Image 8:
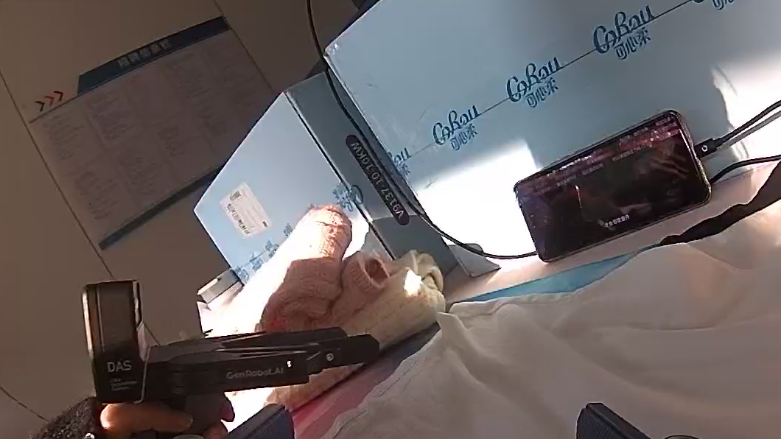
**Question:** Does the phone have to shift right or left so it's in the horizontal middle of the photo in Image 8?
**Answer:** left

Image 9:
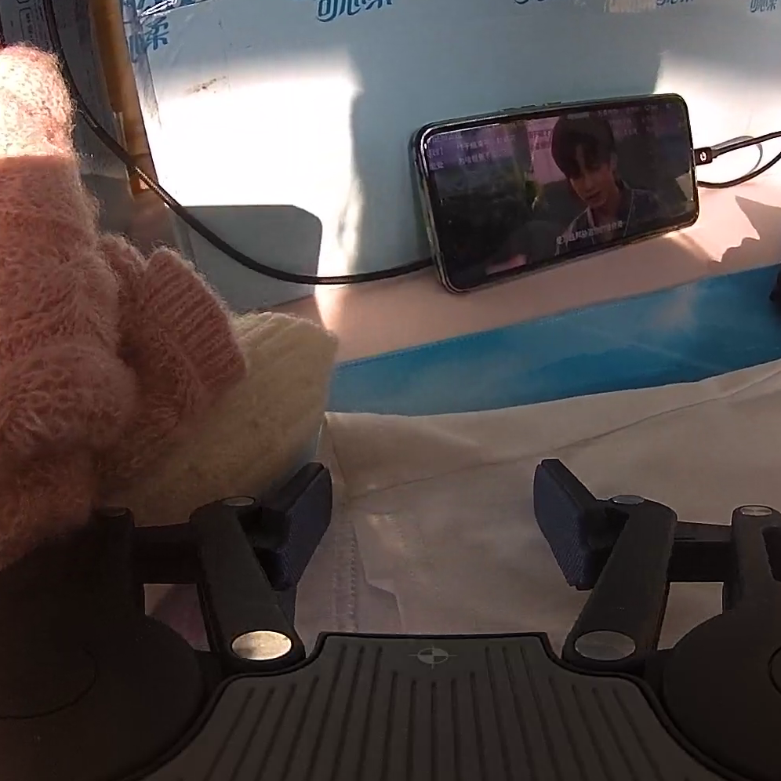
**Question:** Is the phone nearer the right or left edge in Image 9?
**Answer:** right

